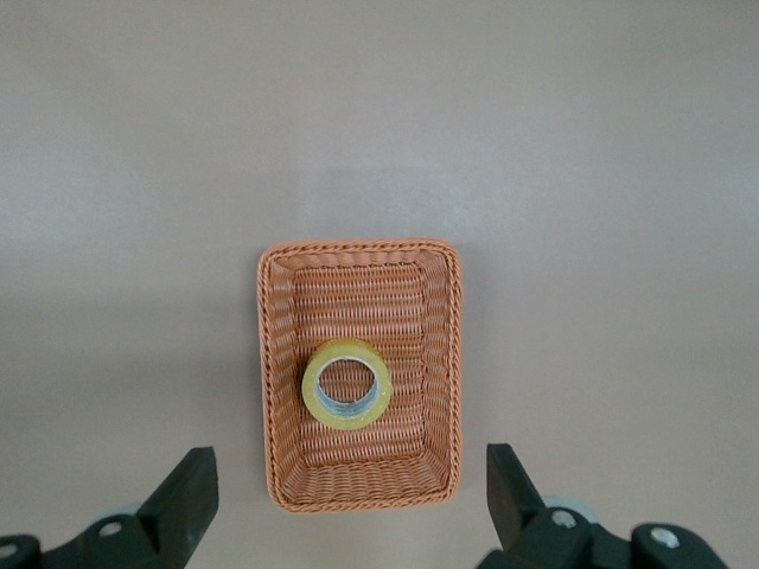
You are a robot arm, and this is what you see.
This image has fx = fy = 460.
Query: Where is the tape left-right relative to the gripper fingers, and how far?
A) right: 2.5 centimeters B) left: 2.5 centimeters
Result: B) left: 2.5 centimeters
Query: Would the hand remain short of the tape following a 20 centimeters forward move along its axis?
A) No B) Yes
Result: B) Yes
